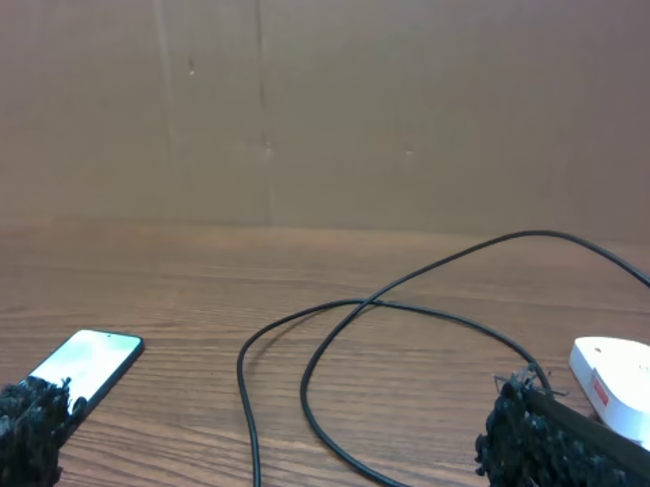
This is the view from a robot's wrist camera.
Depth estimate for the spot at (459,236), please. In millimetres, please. 617 millimetres
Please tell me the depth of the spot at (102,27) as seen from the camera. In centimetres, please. 57.3 centimetres
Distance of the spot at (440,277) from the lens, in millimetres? 515 millimetres
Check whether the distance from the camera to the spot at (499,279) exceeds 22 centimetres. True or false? true
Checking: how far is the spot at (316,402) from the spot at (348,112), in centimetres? 38.2 centimetres
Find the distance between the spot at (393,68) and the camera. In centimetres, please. 55.2 centimetres
